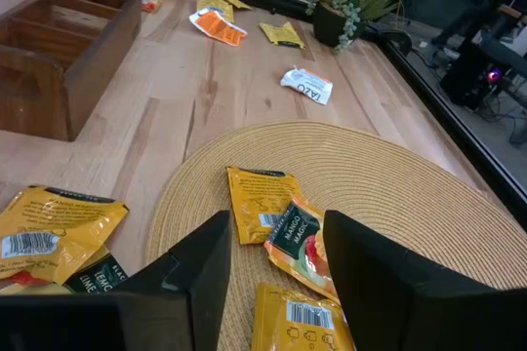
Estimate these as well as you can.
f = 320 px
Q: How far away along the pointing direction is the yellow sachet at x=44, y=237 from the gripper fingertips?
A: 5.0 cm.
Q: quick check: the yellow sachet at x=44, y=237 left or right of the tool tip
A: Left.
